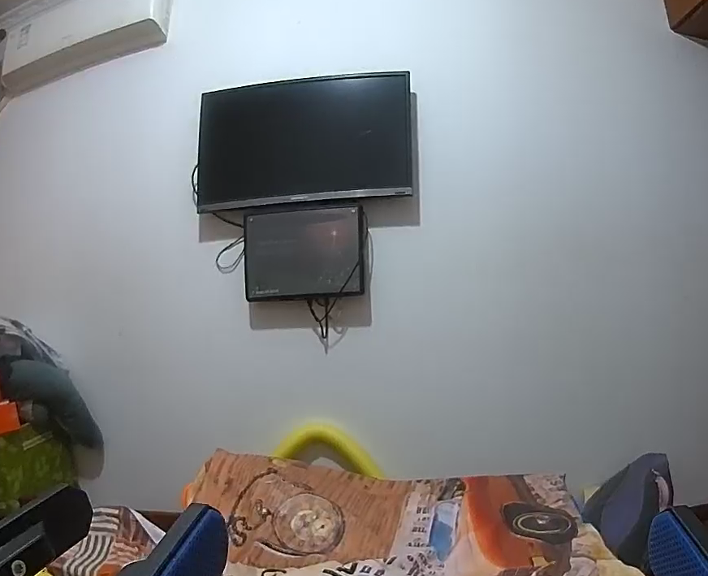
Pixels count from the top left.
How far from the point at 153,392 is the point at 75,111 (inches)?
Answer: 48.1 in
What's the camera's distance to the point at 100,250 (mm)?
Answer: 1778 mm
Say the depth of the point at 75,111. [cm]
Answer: 180.6 cm
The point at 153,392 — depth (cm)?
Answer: 174.9 cm
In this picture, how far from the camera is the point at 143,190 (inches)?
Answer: 69.5 in
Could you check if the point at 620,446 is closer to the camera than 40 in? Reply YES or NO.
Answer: NO
